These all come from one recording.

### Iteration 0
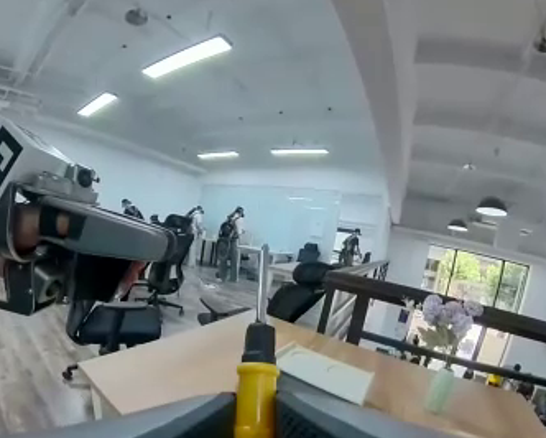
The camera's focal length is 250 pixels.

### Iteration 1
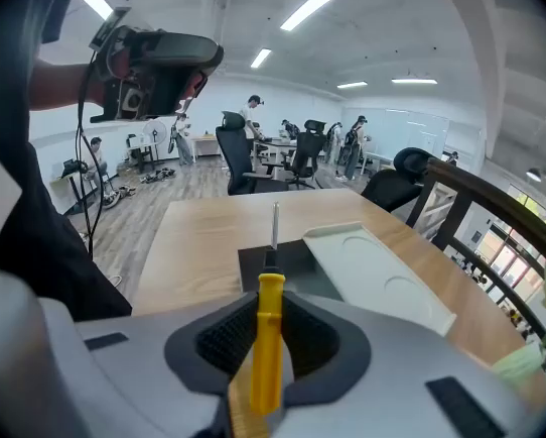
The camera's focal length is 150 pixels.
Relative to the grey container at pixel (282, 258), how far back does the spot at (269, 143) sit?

Roughly 2.28 m.

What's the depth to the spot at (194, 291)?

Roughly 0.23 m.

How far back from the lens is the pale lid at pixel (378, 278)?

Roughly 0.19 m.

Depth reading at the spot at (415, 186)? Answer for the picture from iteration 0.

Roughly 6.19 m.

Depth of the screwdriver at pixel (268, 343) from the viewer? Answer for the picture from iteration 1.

Roughly 0.09 m.

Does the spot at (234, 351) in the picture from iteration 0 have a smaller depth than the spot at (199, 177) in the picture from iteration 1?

Yes.

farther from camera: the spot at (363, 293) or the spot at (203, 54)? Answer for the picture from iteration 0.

The spot at (203, 54).

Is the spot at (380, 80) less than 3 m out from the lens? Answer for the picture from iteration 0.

Yes.

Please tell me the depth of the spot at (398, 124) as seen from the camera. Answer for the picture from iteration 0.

Roughly 1.90 m.

